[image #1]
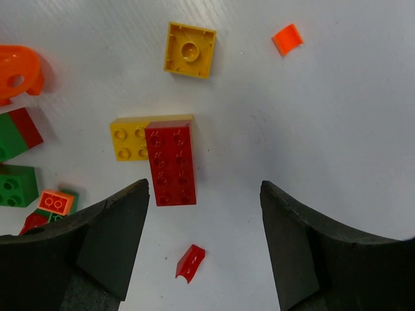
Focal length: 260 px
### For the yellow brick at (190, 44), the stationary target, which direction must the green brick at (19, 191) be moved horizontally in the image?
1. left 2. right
2. right

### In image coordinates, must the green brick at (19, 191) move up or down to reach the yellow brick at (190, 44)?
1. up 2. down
1. up

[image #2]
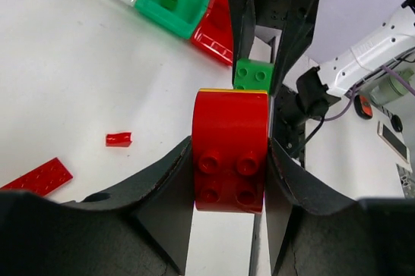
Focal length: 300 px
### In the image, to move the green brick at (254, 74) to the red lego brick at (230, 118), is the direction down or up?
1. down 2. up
1. down

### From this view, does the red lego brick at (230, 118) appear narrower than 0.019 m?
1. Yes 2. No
2. No

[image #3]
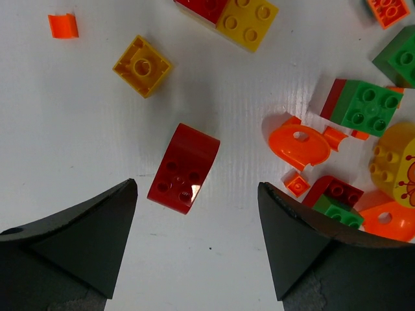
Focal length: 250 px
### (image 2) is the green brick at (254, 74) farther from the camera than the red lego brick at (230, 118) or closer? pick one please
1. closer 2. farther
2. farther

